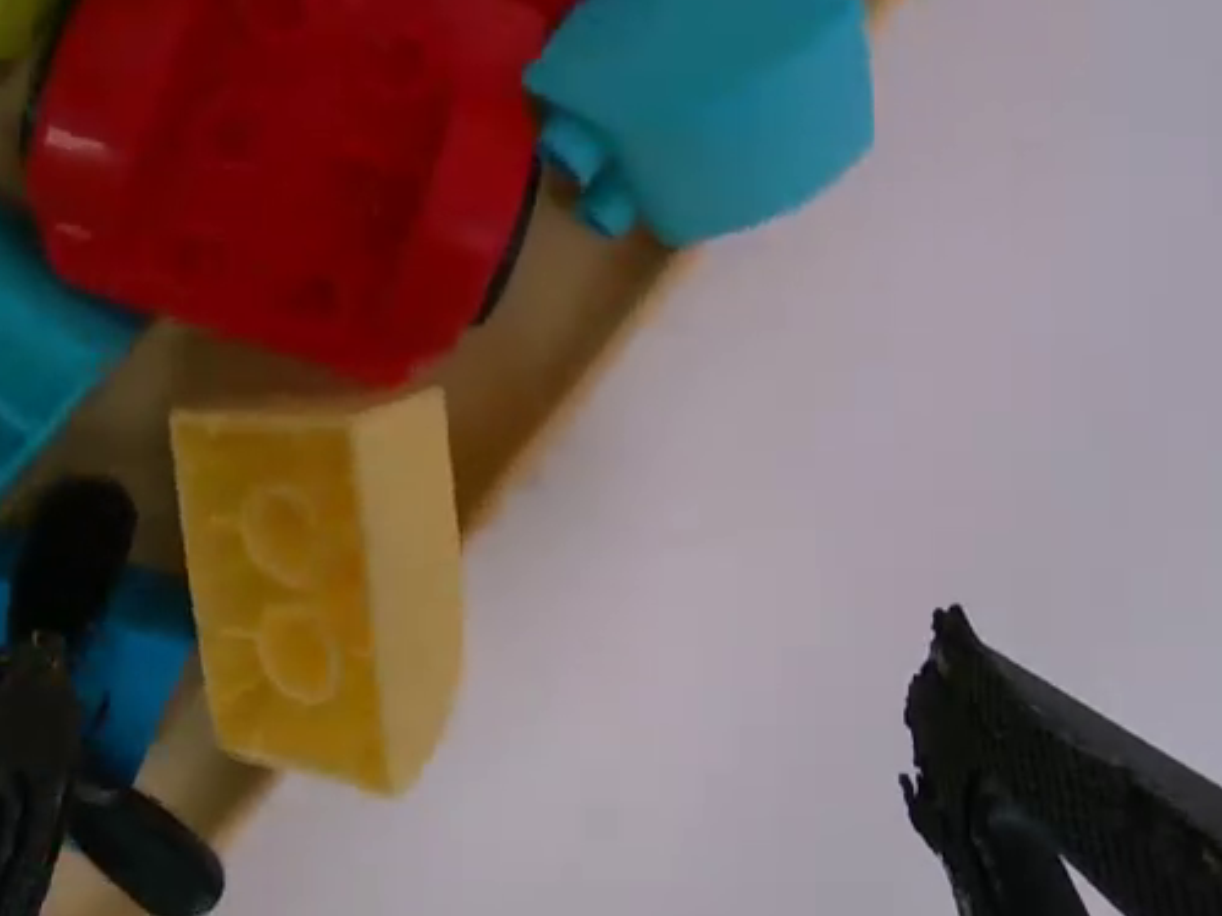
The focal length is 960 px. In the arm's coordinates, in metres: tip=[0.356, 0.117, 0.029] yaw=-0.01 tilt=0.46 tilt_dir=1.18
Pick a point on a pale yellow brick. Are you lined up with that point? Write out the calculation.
Pale yellow brick: pixel (324, 589)
Spot straight below the gripper: (449, 606)
Gap right in the picture ≈ -0.016 m
Gap up in the picture ≈ 0.003 m
Picture right, in the arm's axes = (cos(yaw), sin(yaw)) = (cos(-0.01), sin(-0.01)) = (1.000, -0.010)
Picture up, in the arm's axes = (-sin(yaw), cos(yaw)) = (0.010, 1.000)
Move = gap right × picture right + gap up × picture up = -0.016 × (1.000, -0.010) + 0.003 × (0.010, 1.000) = (-0.016, 0.003) m
Goal = tip + move = (0.356, 0.117) + (-0.016, 0.003) = (0.340, 0.120) m
Distance to move = √((-0.016)² + 0.003²) = 0.016 m
Lined up (within 0.02 m)? 0.016 < 0.02, so yes
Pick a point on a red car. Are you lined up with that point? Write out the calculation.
Red car: pixel (329, 67)
Spot straight below the gripper: (449, 606)
Gap right in the picture ≈ -0.015 m
Gap up in the picture ≈ 0.066 m
Picture right, in the arm's axes = (cos(yaw), sin(yaw)) = (cos(-0.01), sin(-0.01)) = (1.000, -0.010)
Picture up, in the arm's axes = (-sin(yaw), cos(yaw)) = (0.010, 1.000)
Move = gap right × picture right + gap up × picture up = -0.015 × (1.000, -0.010) + 0.066 × (0.010, 1.000) = (-0.014, 0.066) m
Goal = tip + move = (0.356, 0.117) + (-0.014, 0.066) = (0.342, 0.183) m
Distance to move = √((-0.014)² + 0.066²) = 0.067 m
Lined up (within 0.02 m)? 0.067 ≥ 0.02, so no
